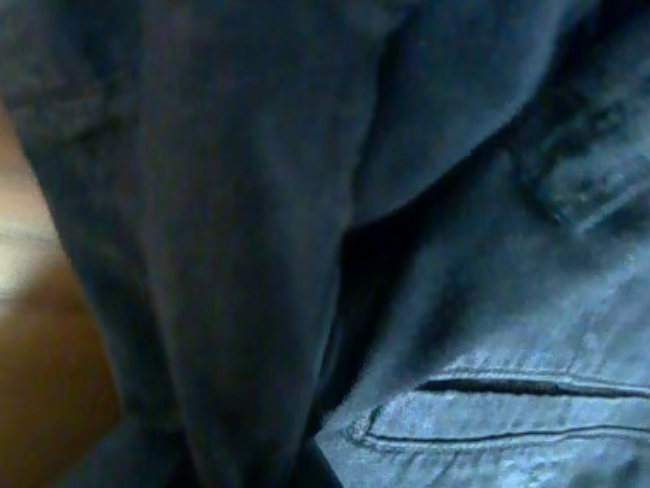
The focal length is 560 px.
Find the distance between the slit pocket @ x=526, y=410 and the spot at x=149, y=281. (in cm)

A straight line from the slit pocket @ x=526, y=410 to the spot at x=149, y=281 would be 16.2 cm long.

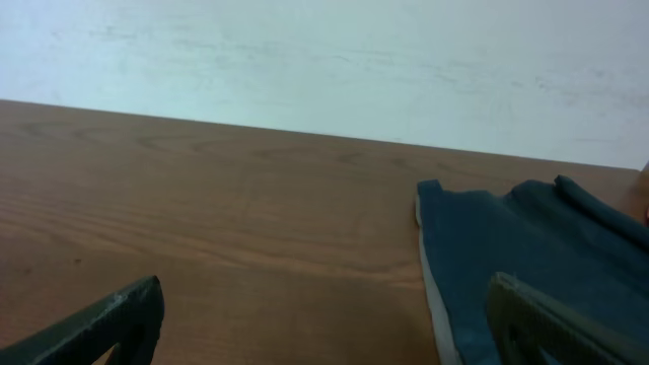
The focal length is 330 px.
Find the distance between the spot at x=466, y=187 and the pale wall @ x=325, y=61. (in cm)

A straight line from the spot at x=466, y=187 to the pale wall @ x=325, y=61 would be 29.8 cm long.

